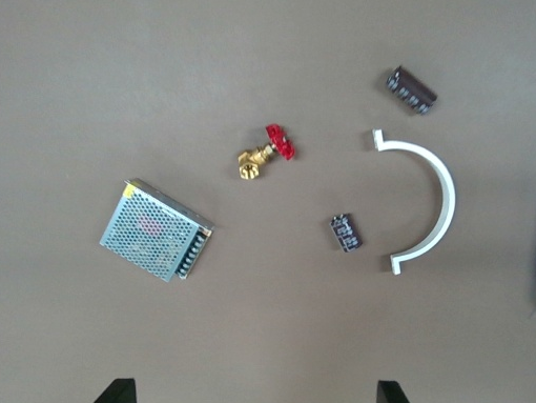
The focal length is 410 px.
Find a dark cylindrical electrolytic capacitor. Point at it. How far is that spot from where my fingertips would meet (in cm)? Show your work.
Where the fingertips would meet: pixel (256, 402), depth ~ 16.4 cm
Dark cylindrical electrolytic capacitor: pixel (412, 88), depth ~ 49.6 cm
Forward = object depth - fingertip depth = 49.6 - 16.4 = 33.2 cm
Right of the fingertips ~ 17.0 cm
Down from the fingertips ~ -25.7 cm
Straight-line distance = sqrt(forward**2 + right**2 + down**2) = sqrt(33.2**2 + 17.0**2 + (-25.7)**2) = 45.3 cm
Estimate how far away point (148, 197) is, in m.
0.542
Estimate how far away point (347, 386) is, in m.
0.650
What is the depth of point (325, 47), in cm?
51.3
